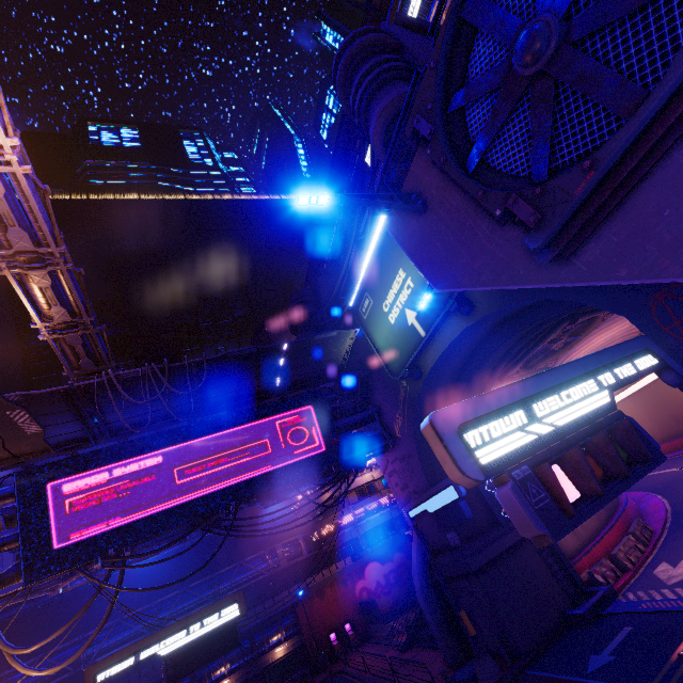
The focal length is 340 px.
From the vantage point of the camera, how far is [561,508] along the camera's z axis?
3695 millimetres

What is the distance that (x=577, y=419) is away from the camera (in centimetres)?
463

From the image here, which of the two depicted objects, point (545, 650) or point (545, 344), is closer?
point (545, 650)

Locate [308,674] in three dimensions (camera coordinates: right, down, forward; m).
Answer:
(-2.62, 26.82, 27.47)

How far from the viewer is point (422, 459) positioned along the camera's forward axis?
64.0ft

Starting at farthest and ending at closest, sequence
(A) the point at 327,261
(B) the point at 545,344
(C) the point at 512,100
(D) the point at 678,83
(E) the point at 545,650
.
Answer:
(A) the point at 327,261, (B) the point at 545,344, (E) the point at 545,650, (C) the point at 512,100, (D) the point at 678,83

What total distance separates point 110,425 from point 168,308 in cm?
6211

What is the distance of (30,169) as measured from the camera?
545 inches

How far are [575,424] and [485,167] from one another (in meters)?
4.67

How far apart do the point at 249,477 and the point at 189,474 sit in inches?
110

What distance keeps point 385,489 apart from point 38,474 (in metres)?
35.2

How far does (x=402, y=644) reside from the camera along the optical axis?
24766 millimetres

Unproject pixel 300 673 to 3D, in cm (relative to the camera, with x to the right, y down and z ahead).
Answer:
(-360, 2911, 2991)

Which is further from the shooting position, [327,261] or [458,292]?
[327,261]

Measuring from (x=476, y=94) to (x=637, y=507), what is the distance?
1329 inches

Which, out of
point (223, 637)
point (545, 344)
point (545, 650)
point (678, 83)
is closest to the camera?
point (678, 83)

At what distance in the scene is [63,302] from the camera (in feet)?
64.6

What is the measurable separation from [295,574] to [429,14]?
184ft

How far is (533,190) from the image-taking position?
5.14m

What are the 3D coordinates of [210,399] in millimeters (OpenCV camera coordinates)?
(-6735, 2996, 17594)

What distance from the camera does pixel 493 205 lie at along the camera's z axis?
18.9ft

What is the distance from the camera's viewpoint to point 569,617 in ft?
51.7

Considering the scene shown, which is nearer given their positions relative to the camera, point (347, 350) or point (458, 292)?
point (458, 292)
